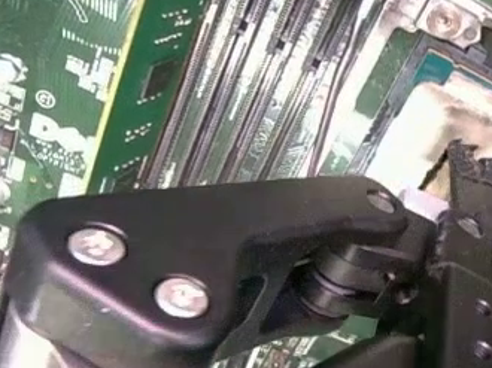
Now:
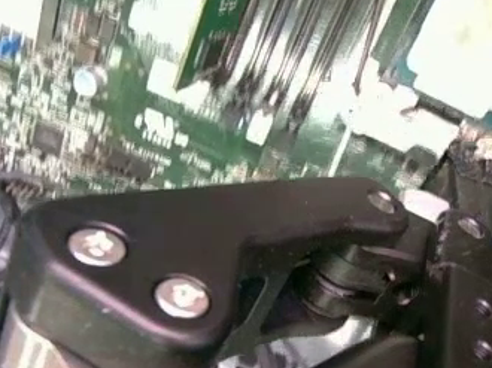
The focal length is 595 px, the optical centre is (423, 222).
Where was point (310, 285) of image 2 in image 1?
on the gripper
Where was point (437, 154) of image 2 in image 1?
hidden
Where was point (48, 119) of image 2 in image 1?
out of view
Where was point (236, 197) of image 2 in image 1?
on the gripper
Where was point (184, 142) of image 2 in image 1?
hidden
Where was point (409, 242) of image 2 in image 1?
on the gripper
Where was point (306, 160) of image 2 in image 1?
hidden
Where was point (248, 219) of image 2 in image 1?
on the gripper
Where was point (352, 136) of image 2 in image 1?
hidden
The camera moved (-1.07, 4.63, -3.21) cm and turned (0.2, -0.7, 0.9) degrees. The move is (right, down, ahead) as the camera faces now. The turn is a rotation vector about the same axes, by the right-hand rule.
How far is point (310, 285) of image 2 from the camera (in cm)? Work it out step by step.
In image 1: it moves with the camera, so can't triangulate
Depth by eye ≈ 10.8 cm
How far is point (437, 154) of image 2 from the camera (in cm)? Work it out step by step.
In image 1: hidden, so can't triangulate
Depth by eye ≈ 22.9 cm
